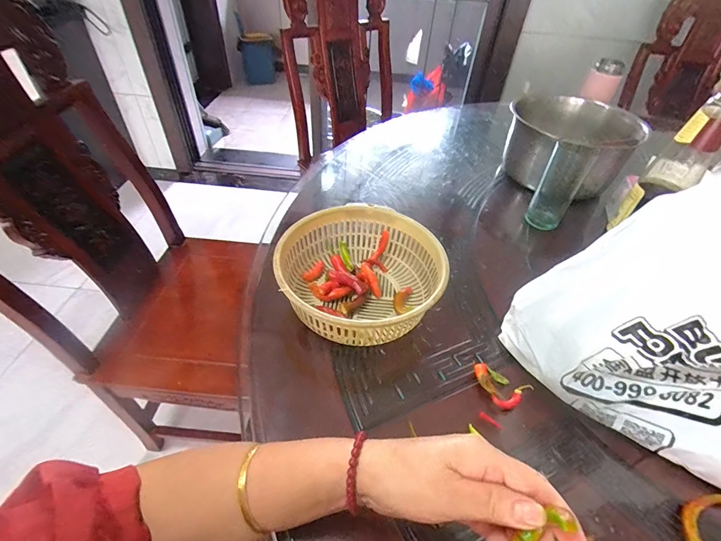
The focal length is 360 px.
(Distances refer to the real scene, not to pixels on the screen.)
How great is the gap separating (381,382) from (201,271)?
711 mm

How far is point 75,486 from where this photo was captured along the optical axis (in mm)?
254

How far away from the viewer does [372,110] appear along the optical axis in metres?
1.891

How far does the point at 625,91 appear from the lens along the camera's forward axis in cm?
145.4

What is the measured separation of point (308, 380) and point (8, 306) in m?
0.555

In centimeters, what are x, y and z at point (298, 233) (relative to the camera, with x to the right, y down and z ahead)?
(-7.8, -4.6, 45.5)

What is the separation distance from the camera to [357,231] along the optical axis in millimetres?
502

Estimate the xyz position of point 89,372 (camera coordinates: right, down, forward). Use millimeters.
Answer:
(-526, 198, 701)

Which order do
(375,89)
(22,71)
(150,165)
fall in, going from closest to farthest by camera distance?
(22,71), (375,89), (150,165)

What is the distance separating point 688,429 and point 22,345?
72.67 inches

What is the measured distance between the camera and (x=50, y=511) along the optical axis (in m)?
0.240

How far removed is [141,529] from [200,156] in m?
2.624

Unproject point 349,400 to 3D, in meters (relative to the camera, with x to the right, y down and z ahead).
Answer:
(-0.011, 0.138, 0.383)

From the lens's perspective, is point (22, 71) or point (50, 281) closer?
point (22, 71)

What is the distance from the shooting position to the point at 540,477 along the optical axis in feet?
0.704

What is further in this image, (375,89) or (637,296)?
(375,89)

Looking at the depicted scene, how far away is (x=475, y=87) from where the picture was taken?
1.800 metres

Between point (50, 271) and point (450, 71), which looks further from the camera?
point (450, 71)

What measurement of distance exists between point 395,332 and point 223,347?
0.512m

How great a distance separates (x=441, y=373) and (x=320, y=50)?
1.307 meters

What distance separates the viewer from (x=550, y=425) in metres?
0.379

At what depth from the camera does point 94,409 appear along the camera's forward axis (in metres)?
1.200

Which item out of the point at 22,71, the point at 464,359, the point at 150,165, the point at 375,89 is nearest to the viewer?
the point at 464,359
